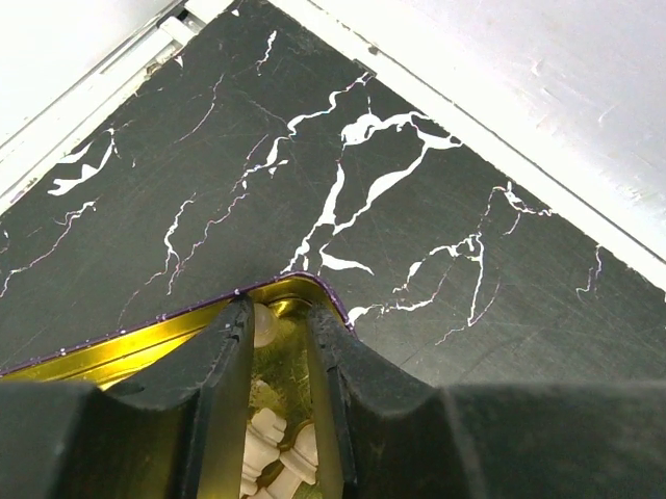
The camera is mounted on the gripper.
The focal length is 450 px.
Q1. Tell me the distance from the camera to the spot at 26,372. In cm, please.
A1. 16.2

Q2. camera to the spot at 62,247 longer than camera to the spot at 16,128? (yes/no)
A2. no

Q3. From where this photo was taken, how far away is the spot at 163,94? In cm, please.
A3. 20.3

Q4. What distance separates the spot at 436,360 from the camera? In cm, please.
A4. 18.6

